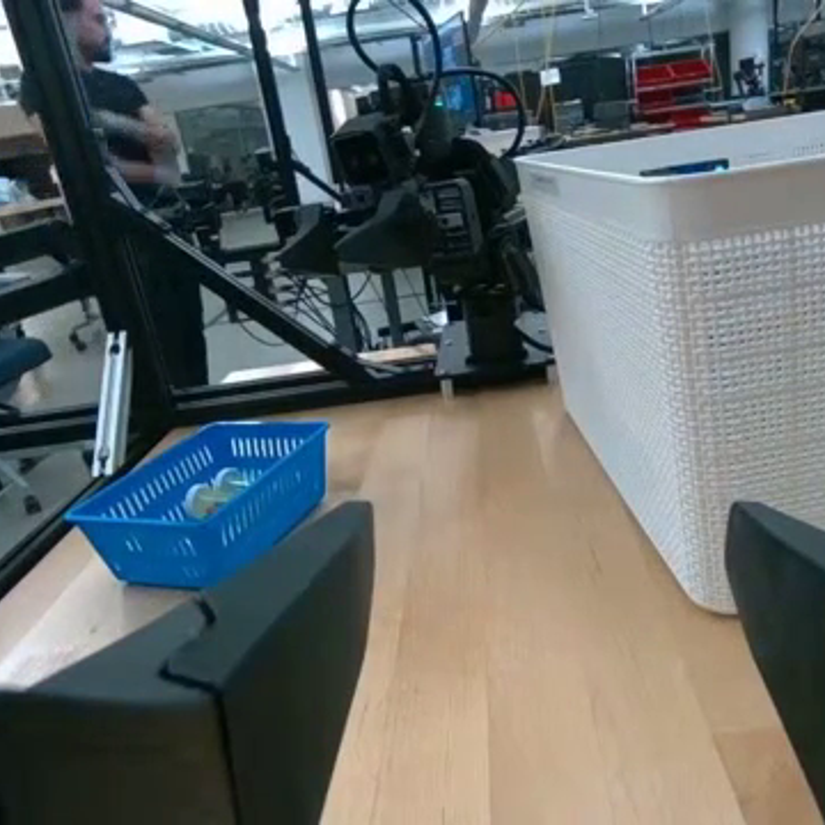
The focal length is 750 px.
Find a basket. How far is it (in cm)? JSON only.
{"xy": [163, 548], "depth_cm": 45.7}
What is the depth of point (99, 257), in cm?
71.5
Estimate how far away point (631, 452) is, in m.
0.439
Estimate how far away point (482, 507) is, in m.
0.524
